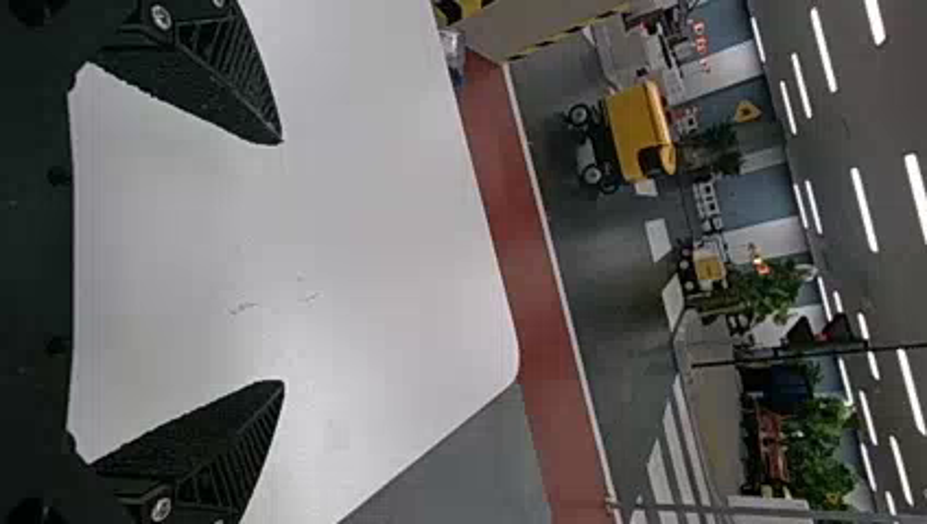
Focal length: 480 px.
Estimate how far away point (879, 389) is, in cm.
828.9
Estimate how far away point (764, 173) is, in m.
12.414
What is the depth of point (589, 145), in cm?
444.6
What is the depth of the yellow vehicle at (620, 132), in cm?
399.1
